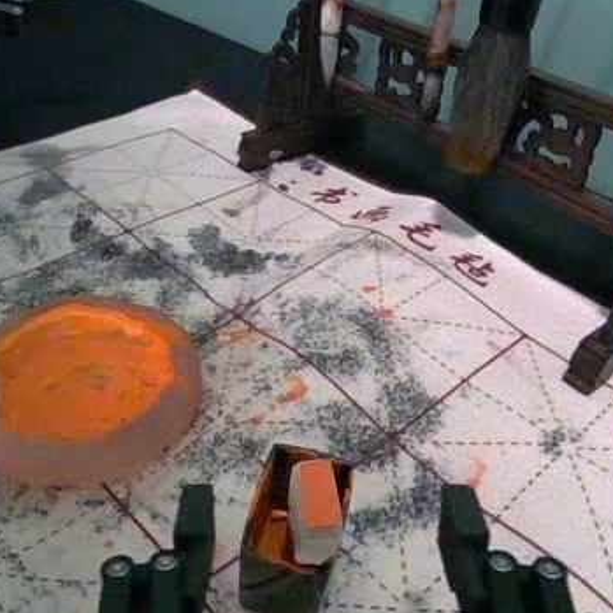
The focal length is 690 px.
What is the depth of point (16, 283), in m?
0.35
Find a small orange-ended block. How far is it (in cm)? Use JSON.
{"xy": [313, 494], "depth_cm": 18.2}
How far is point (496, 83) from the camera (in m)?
0.31
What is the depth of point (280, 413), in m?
0.28
